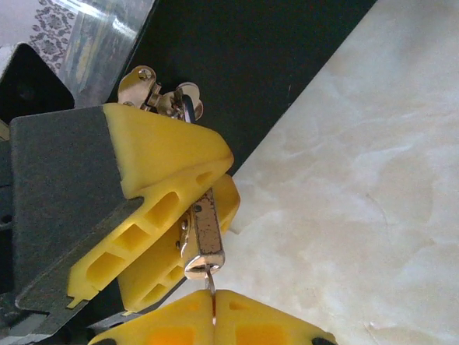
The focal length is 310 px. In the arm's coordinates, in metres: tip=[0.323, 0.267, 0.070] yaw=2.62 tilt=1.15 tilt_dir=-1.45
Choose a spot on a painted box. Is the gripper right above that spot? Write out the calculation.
Painted box: pixel (288, 62)
Where the gripper would land: (323, 305)
Gap right in the picture ~ 0.014 m (measured parallel to the ground, though from here the point appears left of the landing spot)
Gap up in the picture ~ 0.102 m
Picture right, in the arm's axes = (cos(yaw), sin(yaw)) = (cos(2.62), sin(2.62)) = (-0.867, 0.498)
Picture up, in the arm's axes = (-sin(yaw), cos(yaw)) = (-0.498, -0.867)
Move = gap right * picture right + gap up * picture up = 0.014 * (-0.867, 0.498) + 0.102 * (-0.498, -0.867) = (-0.063, -0.081) m
Target = tip + move = (0.323, 0.267) + (-0.063, -0.081) = (0.260, 0.186) m
Distance to move = sqrt((-0.063)**2 + (-0.081)**2) = 0.103 m
Lined up (within 0.02 m)? 0.103 >= 0.02, so no
